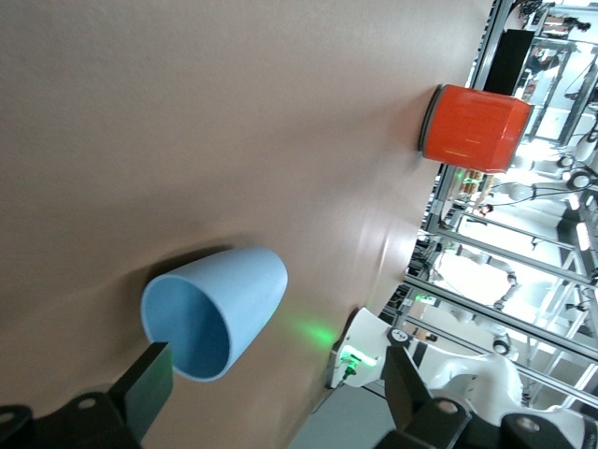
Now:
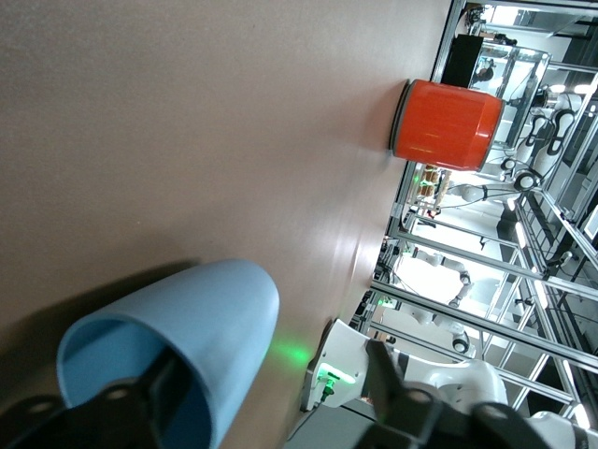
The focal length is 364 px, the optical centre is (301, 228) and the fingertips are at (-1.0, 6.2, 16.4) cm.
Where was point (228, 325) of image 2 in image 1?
[244, 288]
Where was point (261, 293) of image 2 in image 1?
[272, 271]
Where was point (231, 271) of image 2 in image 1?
[251, 255]
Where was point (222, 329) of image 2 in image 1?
[241, 291]
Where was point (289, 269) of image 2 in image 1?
[310, 258]
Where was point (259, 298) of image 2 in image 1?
[270, 275]
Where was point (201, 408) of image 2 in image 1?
[223, 341]
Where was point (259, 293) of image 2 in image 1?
[270, 271]
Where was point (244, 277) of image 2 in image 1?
[260, 260]
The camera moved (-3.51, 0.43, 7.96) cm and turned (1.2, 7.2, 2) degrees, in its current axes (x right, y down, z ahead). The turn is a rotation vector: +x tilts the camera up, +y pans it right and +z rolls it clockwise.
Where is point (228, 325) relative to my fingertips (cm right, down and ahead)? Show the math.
In image 1: (244, 288)
Lens distortion: small
With the camera's turn undone = (244, 288) rotated by (-1.2, -7.2, -2) degrees = (198, 300)
Shift in x = 198 - 228 = -30 px
Pixels from centre = 198 - 301 = -103 px
Depth = (focal length × move right - pixels from centre × move ahead) / shift = (364 × (-3.51) - (-103) × 7.96) / (-30) = (-1277.64 - (-819.88)) / (-30) = -457.76 / (-30) = 15.3 cm
Right of the camera = (x - centre x) × depth / focal length = (228 - 301) × 15.3 / 364 = -3.1 cm
Down from the camera = (y - centre y) × depth / focal length = (325 - 228) × 15.3 / 364 = 4.1 cm
Offset = (right, down, depth) - fingertips = (-3.1, 4.1, 15.3) - (-1.0, 6.2, 16.4) = (-2.1, -2.1, -1.1) cm
Between the fingers? no
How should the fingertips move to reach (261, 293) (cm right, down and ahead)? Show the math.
In image 1: (272, 271)
Lens distortion: small
With the camera's turn undone = (272, 271) rotated by (-1.2, -7.2, -2) degrees = (227, 281)
Shift in x = 227 - 261 = -34 px
Pixels from centre = 227 - 301 = -74 px
Depth = (focal length × move right - pixels from centre × move ahead) / shift = (364 × (-3.51) - (-74) × 7.96) / (-34) = (-1277.64 - (-589.04)) / (-34) = -688.6 / (-34) = 20.3 cm
Right of the camera = (x - centre x) × depth / focal length = (261 - 301) × 20.3 / 364 = -2.2 cm
Down from the camera = (y - centre y) × depth / focal length = (293 - 228) × 20.3 / 364 = 3.6 cm
Offset = (right, down, depth) - fingertips = (-2.2, 3.6, 20.3) - (-1.0, 6.2, 16.4) = (-1.2, -2.6, 3.9) cm
Between the fingers? no
